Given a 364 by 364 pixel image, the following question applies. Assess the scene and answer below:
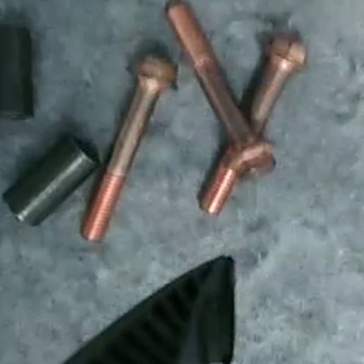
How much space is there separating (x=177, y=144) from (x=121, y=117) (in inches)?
0.94

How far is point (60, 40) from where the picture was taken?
0.267 metres

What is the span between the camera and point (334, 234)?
25.2 cm

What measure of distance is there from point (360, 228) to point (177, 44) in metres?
0.102

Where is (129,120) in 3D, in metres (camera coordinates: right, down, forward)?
(-0.020, -0.023, 0.254)

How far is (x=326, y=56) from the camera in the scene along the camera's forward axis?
25.5 cm

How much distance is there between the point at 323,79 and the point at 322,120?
16 millimetres

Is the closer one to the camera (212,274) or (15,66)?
(212,274)

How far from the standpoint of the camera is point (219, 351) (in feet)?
0.400

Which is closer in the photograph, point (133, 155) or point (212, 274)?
point (212, 274)

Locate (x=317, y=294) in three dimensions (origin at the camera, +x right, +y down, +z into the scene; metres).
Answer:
(0.052, 0.044, 0.253)

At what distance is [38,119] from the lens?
0.268 meters

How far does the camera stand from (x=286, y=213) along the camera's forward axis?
255mm

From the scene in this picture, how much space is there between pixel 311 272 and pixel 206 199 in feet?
0.164

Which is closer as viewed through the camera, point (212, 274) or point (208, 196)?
point (212, 274)

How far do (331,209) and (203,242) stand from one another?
51 mm

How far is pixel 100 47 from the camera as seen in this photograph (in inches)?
10.44

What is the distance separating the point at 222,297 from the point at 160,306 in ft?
0.040

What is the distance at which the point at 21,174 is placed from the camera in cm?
26.8

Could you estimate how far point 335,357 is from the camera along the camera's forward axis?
0.253m

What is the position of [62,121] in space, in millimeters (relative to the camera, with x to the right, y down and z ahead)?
(-46, -24, 267)
